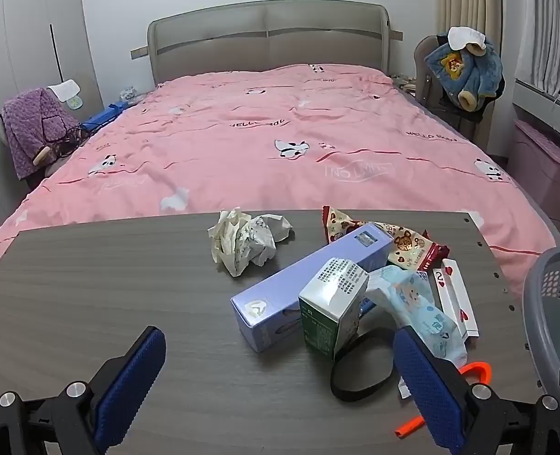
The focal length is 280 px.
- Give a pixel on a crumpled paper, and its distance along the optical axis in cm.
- 248,239, 26 cm
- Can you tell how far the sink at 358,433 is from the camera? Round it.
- not found
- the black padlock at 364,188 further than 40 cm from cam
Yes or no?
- not found
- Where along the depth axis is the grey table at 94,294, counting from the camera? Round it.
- 26 cm
